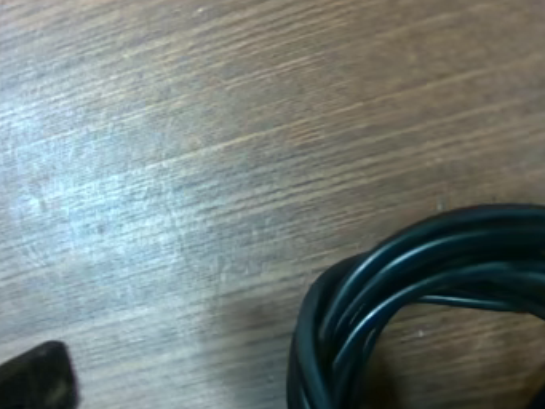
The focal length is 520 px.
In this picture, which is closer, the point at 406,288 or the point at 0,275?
the point at 406,288

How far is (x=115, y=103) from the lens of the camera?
0.139 metres

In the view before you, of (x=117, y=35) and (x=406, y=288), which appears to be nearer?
(x=406, y=288)

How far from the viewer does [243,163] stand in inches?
5.11

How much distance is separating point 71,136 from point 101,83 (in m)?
0.016

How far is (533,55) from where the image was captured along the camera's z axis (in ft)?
0.369

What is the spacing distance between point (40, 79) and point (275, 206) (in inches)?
2.88

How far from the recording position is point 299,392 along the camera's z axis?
11.2cm

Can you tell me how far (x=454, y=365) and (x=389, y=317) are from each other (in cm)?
2.1

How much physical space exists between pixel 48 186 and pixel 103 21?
0.150 ft

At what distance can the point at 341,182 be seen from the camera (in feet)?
0.406

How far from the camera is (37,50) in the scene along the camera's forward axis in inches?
5.68

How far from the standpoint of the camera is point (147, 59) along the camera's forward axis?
5.37 inches

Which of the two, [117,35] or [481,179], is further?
[117,35]

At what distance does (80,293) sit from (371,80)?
0.092 meters

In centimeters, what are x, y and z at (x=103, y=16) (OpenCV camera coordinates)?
(-4.4, -4.9, 14.0)

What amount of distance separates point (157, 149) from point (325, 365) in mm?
68

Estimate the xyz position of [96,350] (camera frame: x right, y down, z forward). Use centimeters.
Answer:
(-4.5, 3.8, 14.0)

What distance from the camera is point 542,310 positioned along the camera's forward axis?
106mm

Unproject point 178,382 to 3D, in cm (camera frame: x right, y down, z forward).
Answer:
(-2.3, 4.5, 13.4)

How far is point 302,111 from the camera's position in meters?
0.126
